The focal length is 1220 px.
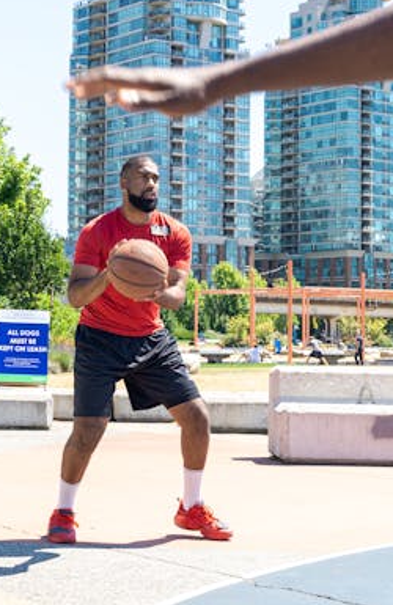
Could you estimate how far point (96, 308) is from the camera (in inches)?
261

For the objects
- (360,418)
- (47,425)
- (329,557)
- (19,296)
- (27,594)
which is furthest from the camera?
(19,296)

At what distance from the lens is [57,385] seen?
24.9m

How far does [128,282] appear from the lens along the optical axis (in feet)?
20.1

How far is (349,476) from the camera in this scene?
1005 centimetres

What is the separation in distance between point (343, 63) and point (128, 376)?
17.0 feet

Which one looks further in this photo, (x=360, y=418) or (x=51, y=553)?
(x=360, y=418)

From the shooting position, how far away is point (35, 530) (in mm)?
7145

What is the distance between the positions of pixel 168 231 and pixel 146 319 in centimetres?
50

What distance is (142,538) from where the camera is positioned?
6872 millimetres

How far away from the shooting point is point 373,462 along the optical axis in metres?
11.0

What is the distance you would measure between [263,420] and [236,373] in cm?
2463

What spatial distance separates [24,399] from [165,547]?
7.51 m

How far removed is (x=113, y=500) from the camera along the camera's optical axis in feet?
27.4

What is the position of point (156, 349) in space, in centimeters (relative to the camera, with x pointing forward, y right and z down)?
(666, -22, 26)

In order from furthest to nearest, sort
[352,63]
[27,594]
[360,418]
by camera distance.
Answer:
[360,418] > [27,594] > [352,63]

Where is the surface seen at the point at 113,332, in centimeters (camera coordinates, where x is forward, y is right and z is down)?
(661, -45, 16)

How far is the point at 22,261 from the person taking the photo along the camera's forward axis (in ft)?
139

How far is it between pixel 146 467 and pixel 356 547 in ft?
12.4

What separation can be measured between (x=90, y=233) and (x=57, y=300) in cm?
3689

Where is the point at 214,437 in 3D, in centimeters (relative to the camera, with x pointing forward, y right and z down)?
(1319, 19, 146)

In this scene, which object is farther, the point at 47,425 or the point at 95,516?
the point at 47,425

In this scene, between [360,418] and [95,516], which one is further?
[360,418]
